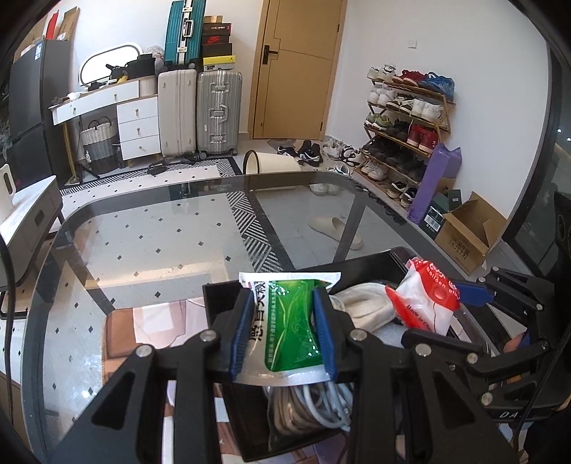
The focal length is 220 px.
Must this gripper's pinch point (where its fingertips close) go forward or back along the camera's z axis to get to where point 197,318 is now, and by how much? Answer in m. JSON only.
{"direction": "forward", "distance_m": 0.066}

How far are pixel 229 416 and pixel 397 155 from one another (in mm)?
1769

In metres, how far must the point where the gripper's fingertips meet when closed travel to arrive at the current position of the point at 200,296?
0.13

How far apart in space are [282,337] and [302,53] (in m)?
2.52

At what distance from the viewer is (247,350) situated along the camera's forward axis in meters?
0.10

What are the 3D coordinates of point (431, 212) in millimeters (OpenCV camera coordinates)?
(928, -154, 1147)

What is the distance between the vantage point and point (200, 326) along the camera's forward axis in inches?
7.52

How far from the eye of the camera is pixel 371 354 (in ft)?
0.22

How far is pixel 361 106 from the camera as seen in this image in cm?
180.6

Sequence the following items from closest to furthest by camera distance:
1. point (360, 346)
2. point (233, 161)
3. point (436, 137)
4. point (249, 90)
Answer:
1. point (360, 346)
2. point (436, 137)
3. point (233, 161)
4. point (249, 90)

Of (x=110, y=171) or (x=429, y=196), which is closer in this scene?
(x=429, y=196)

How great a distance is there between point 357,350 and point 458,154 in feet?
5.26

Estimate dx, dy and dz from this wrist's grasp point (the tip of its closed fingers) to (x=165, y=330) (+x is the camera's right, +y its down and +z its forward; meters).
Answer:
(-0.116, 0.057, 0.048)

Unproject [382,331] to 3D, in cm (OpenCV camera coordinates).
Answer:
(6.7, 6.4, 12.9)

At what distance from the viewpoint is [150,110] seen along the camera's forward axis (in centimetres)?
121.4

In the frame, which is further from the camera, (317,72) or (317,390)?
(317,72)

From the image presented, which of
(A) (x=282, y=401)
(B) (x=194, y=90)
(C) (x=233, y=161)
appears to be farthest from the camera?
(C) (x=233, y=161)

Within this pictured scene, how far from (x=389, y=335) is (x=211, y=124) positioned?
1.76 metres

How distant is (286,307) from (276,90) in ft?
7.77

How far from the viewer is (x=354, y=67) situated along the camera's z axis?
1.69 m

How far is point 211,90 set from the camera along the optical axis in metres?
1.29

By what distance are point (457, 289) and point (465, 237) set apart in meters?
1.09

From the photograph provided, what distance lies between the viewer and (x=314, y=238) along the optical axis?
0.35m

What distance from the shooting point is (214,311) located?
0.456ft

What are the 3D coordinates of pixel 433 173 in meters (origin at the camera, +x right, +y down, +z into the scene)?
(0.926, -0.396, 1.090)

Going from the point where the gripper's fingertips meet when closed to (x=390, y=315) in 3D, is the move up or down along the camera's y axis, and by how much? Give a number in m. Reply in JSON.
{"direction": "down", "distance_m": 0.020}

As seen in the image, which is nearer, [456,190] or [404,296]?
[404,296]
